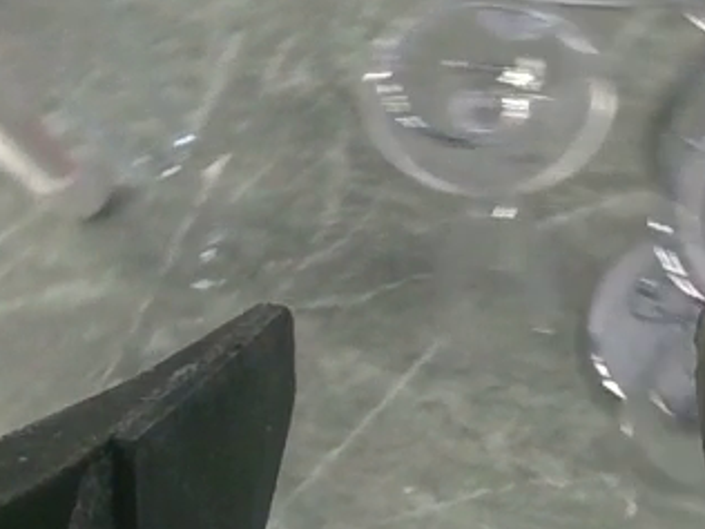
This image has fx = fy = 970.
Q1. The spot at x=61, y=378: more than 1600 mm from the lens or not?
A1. no

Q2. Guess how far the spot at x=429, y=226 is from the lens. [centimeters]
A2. ~65.2 cm

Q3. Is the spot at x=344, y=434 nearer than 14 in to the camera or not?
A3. no

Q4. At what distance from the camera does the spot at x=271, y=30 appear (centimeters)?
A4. ~75.7 cm

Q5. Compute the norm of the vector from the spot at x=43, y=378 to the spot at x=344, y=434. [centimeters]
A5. ~20.3 cm

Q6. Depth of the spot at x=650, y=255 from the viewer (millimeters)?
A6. ~589 mm

